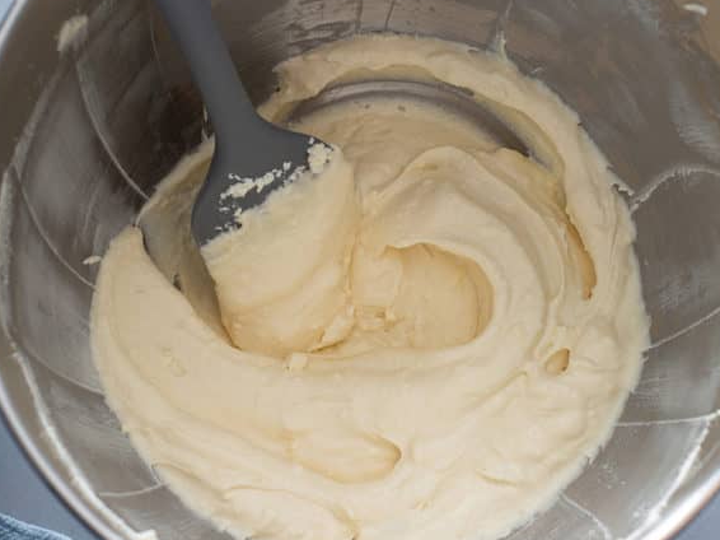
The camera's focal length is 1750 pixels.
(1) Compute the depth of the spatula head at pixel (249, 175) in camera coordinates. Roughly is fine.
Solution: 59 cm
